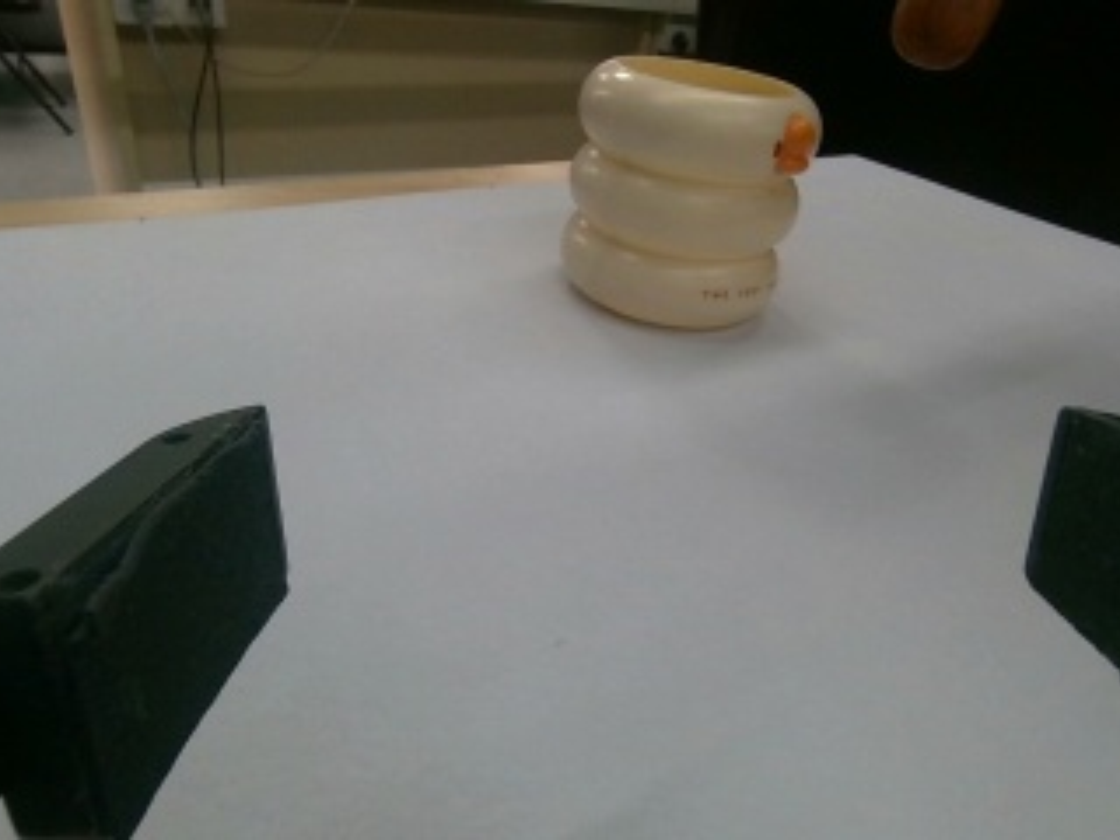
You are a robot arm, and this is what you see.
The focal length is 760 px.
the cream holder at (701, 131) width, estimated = 9.8 cm
